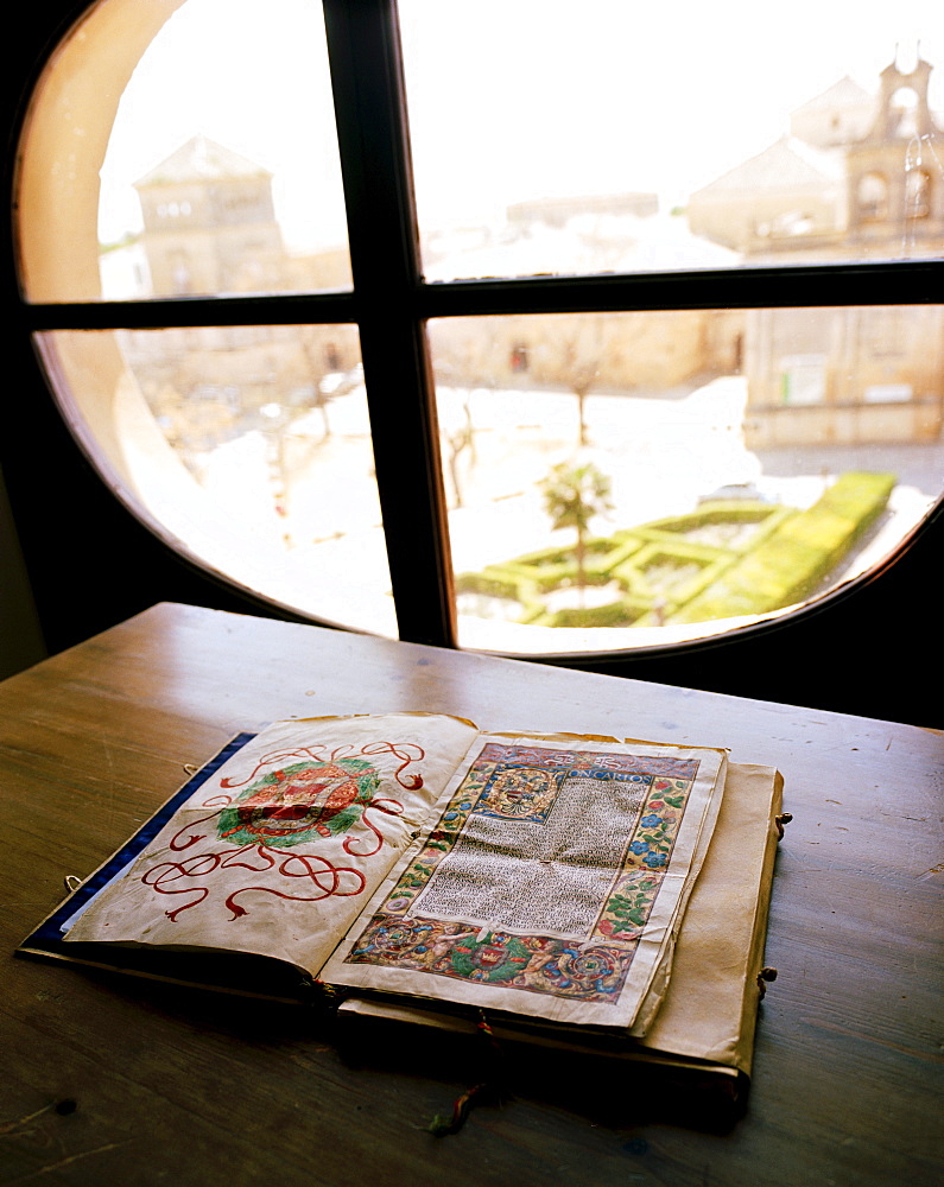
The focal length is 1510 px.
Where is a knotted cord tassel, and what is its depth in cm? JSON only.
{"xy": [476, 1090], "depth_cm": 78.9}
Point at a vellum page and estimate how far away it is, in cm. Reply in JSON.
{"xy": [285, 838], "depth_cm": 94.7}
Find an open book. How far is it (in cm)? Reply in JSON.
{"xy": [454, 880], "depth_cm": 90.8}
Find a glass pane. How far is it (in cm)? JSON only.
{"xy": [240, 454], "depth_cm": 174.3}
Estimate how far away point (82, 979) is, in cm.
89.2
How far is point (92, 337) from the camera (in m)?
1.796
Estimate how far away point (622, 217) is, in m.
1.365
